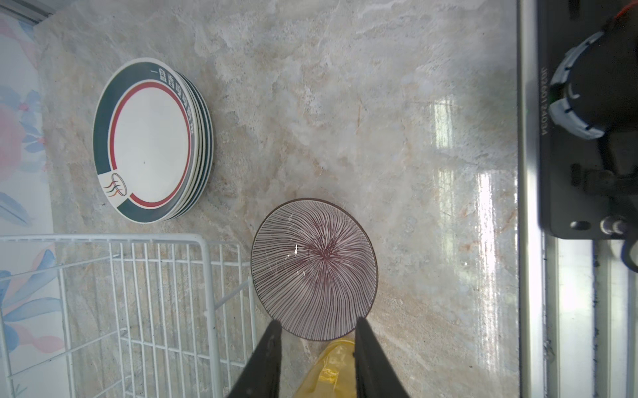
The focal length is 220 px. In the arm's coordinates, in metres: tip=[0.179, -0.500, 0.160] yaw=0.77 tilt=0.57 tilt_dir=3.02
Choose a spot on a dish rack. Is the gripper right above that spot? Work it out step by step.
Dish rack: at (143, 291)
Where the gripper would land: (360, 258)
Gap right in the image ≈ -0.335 m
Gap up in the image ≈ -0.081 m
Image right, in the arm's axes = (cos(yaw), sin(yaw)) = (cos(0.77), sin(0.77)) = (0.718, 0.696)
Image up, in the arm's axes = (-sin(yaw), cos(yaw)) = (-0.696, 0.718)
Move = gap right × image right + gap up × image up = -0.335 × (0.718, 0.696) + (-0.081) × (-0.696, 0.718) = (-0.184, -0.291) m
New position = tip + move = (0.179, -0.500) + (-0.184, -0.291) = (-0.005, -0.791) m
Length of the move = √((-0.184)² + (-0.291)²) = 0.344 m
Lined up (within 0.02 m)? 0.344 ≥ 0.02, so no
